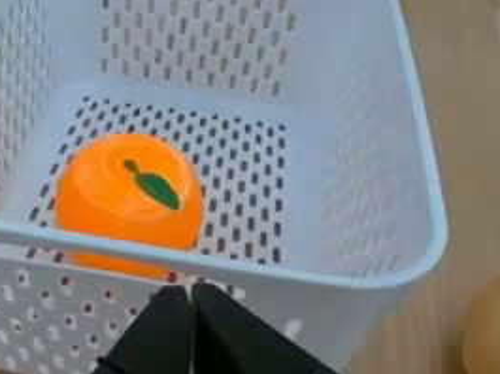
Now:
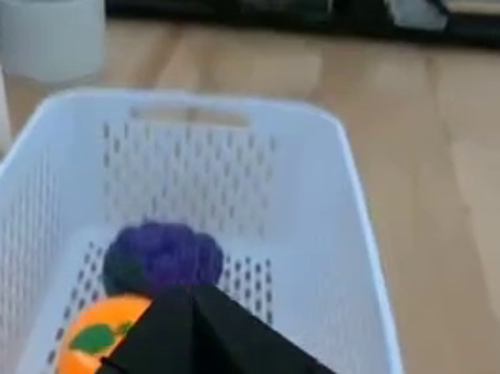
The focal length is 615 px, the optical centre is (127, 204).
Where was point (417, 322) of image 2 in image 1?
[444, 194]
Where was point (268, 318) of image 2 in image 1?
[278, 184]
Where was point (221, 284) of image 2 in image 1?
[228, 148]
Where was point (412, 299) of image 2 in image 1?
[439, 170]
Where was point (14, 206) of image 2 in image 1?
out of view
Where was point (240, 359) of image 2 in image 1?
on the gripper
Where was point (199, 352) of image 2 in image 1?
on the gripper
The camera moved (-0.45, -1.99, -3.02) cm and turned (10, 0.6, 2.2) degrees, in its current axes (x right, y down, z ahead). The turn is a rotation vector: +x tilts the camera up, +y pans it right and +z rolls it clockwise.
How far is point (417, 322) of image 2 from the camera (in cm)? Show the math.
In image 1: (444, 194)
Lens distortion: small
Corrected for the turn = (444, 194) rotated by (-10, -0.6, -2.2) degrees = (441, 290)
Parallax in y = 290 − 322 = -32 px
Pixels from centre = 290 − 204 = 86 px
Depth = (focal length × move down − pixels from centre × move ahead) ÷ parallax = (615 × (-1.99) − 86 × (-3.02)) ÷ (-32) = (-1223.85 − (-259.72)) ÷ (-32) = -964.13 ÷ (-32) = 30.1 cm
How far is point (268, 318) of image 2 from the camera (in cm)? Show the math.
In image 1: (278, 184)
Lens distortion: small
Corrected for the turn = (278, 184) rotated by (-10, -0.6, -2.2) degrees = (274, 286)
Parallax in y = 286 − 318 = -32 px
Pixels from centre = 286 − 204 = 82 px
Depth = (focal length × move down − pixels from centre × move ahead) ÷ parallax = (615 × (-1.99) − 82 × (-3.02)) ÷ (-32) = (-1223.85 − (-247.64)) ÷ (-32) = -976.21 ÷ (-32) = 30.5 cm
